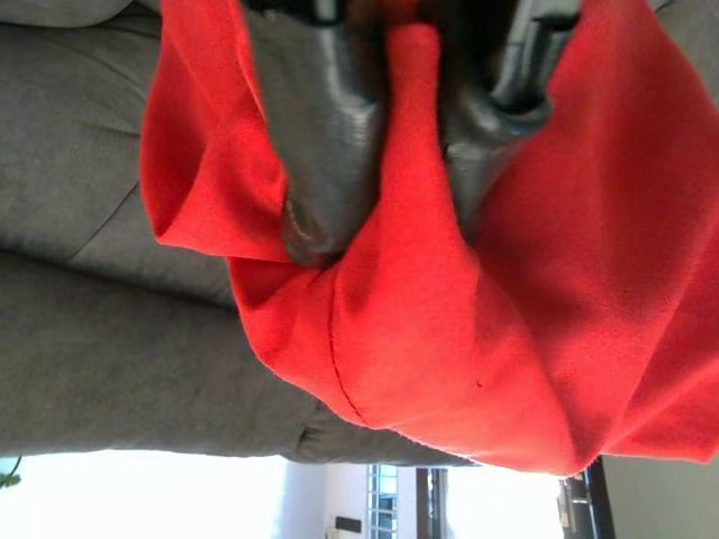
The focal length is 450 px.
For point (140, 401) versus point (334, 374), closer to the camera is point (334, 374).
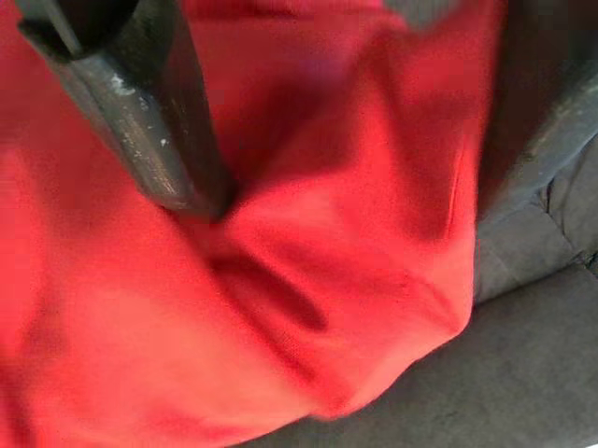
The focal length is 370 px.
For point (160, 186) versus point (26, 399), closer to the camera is point (160, 186).
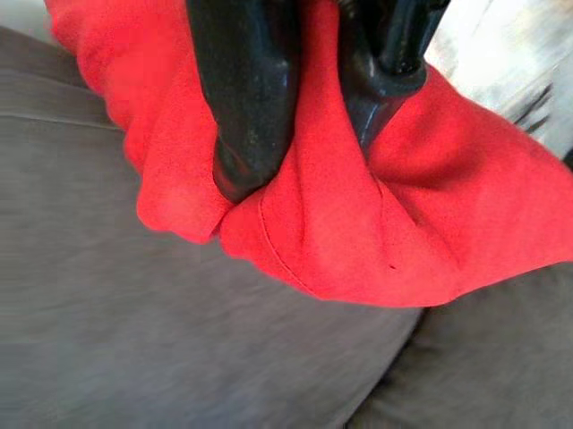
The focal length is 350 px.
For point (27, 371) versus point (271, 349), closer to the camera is point (27, 371).
